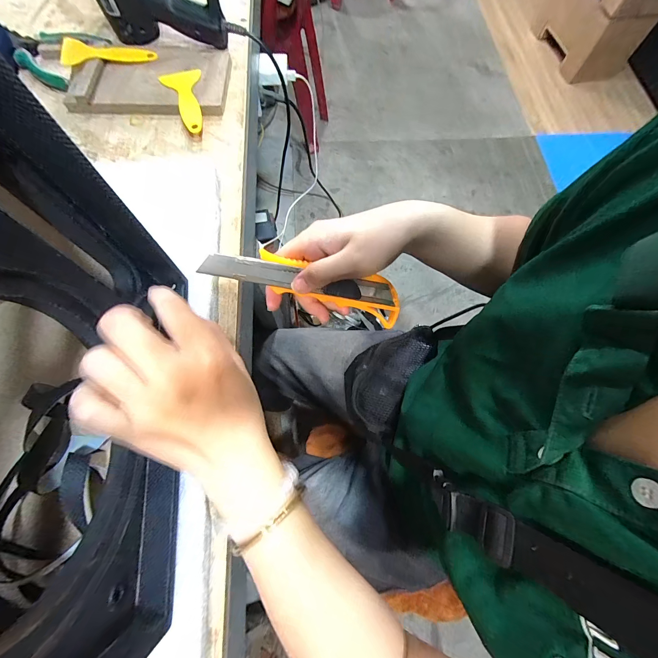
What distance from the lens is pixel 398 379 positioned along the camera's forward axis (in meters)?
0.431

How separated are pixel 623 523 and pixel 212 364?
0.215m

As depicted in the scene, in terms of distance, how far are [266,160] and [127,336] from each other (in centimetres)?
153.8

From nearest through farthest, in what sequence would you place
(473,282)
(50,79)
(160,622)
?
(160,622), (473,282), (50,79)

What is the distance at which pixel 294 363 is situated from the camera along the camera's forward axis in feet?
1.862

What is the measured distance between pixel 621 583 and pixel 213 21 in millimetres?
688

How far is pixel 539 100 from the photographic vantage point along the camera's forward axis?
1899mm

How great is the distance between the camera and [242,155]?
1.267ft

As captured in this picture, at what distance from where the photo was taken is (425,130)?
5.363 feet

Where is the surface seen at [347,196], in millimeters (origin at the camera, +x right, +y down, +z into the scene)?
(88, -648, 1482)

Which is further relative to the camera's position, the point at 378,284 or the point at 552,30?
the point at 552,30

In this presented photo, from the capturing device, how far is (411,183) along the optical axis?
146.3 cm

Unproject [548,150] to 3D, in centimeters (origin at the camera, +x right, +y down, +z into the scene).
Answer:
(116.6, -94.6, 160.7)

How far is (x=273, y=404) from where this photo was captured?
88.5 centimetres

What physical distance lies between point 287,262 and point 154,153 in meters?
0.294

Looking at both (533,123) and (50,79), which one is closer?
(50,79)

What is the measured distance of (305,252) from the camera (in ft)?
0.803

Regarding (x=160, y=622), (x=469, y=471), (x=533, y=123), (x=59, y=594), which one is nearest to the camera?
(x=59, y=594)

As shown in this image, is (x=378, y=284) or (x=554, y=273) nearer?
(x=554, y=273)

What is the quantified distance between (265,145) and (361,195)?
51.9cm

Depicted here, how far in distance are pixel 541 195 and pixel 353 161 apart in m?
0.974

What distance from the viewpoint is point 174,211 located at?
34.8cm

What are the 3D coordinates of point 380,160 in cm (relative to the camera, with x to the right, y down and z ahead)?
(26.0, -85.0, 152.8)
